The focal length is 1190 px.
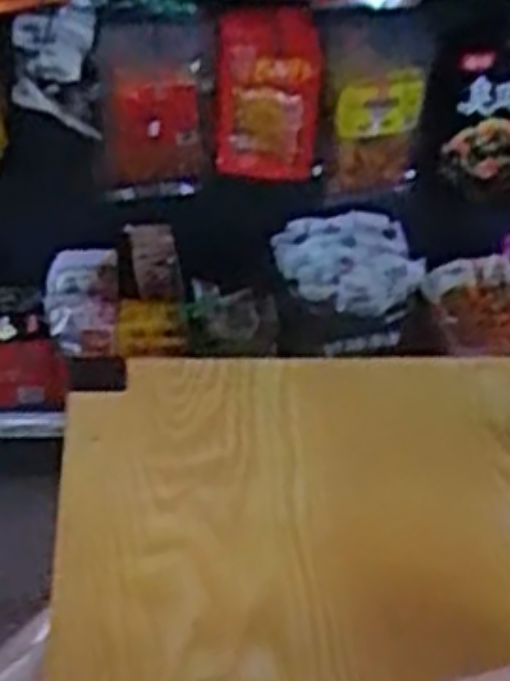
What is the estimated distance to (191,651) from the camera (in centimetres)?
67.9

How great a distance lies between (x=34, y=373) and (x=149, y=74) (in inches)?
19.27

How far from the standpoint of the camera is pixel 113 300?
200.5cm

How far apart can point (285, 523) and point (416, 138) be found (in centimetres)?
120.5

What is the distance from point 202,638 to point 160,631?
0.026 metres

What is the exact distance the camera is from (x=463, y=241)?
200.1 cm

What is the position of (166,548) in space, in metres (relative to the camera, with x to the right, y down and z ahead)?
(-0.057, 0.134, 0.756)

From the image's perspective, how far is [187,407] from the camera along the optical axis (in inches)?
33.85

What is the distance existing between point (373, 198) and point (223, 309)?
0.298m

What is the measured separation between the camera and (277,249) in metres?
1.848

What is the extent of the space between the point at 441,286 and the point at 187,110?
545 millimetres

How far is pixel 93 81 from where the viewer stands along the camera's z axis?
1.801m

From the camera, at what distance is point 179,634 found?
69.0 centimetres

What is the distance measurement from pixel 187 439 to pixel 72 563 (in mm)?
149

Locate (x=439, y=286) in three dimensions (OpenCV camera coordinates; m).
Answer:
(0.312, -0.088, 2.054)

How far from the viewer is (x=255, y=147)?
6.148ft

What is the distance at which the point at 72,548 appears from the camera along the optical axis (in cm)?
73.7

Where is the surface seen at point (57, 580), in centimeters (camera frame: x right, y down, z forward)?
(-12.1, 14.6, 70.9)
